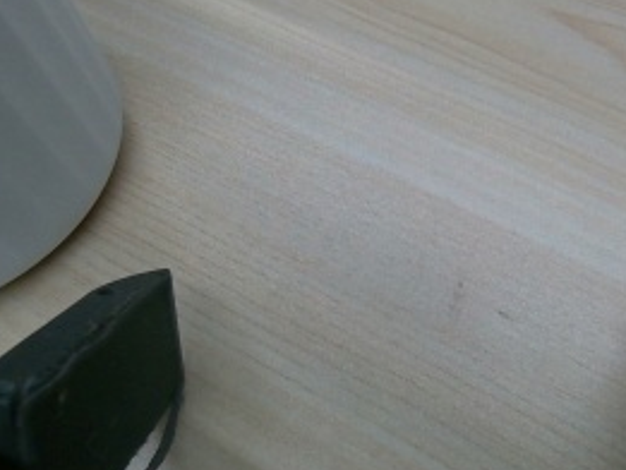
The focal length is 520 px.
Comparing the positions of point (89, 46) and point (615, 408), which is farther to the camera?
point (89, 46)

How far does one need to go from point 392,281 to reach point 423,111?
0.152 ft

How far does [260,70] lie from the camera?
14.0cm

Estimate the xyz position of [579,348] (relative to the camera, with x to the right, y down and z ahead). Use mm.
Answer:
(52, 22, 95)

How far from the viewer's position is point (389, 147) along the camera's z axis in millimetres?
123

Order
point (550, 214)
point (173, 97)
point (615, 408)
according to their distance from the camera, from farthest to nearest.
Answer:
point (173, 97) > point (550, 214) > point (615, 408)

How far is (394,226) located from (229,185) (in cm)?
3.9

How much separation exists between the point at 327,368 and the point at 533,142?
0.07 metres

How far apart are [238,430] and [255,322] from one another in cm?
2.1

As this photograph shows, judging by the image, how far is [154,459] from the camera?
0.10m

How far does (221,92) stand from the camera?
0.14m

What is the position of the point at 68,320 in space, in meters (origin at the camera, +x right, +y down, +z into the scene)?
(-0.031, 0.011, 0.071)

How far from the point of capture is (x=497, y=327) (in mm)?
99

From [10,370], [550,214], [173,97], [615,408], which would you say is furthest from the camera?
[173,97]

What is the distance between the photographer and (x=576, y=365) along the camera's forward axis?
0.306 ft

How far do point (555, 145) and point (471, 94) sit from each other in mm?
25

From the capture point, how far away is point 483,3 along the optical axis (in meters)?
0.14

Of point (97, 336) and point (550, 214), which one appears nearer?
point (97, 336)

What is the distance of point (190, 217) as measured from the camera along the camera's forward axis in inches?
4.76

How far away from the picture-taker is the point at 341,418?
0.312 feet

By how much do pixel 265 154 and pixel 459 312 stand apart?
0.06 meters

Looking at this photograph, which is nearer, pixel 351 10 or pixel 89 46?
pixel 89 46

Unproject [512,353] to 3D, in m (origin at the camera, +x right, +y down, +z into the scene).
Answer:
(0.039, 0.023, 0.096)
